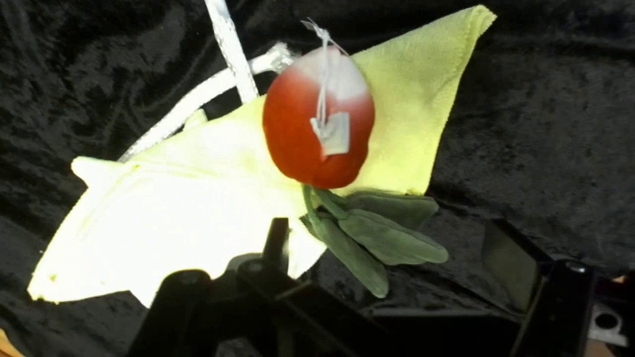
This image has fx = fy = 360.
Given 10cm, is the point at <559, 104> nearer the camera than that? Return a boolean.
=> false
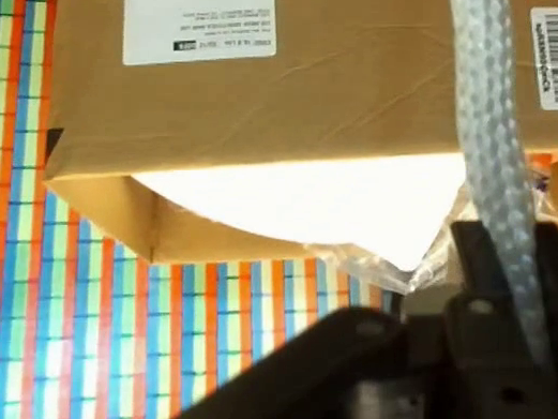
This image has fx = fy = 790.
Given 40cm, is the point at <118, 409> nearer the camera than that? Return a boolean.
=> false
